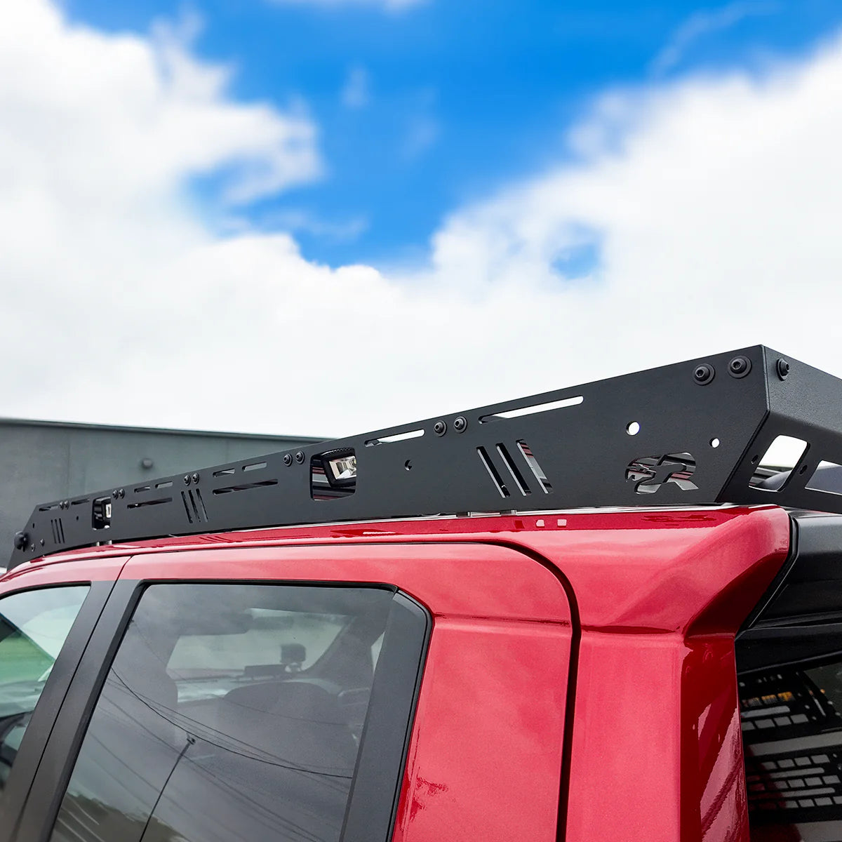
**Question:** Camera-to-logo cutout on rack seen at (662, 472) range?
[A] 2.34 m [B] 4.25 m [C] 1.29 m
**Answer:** C

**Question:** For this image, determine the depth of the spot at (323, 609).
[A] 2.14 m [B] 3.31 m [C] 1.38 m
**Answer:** C

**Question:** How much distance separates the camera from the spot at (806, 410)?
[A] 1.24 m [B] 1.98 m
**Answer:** A

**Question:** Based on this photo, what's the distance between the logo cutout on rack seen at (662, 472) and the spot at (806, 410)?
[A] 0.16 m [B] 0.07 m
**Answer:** A

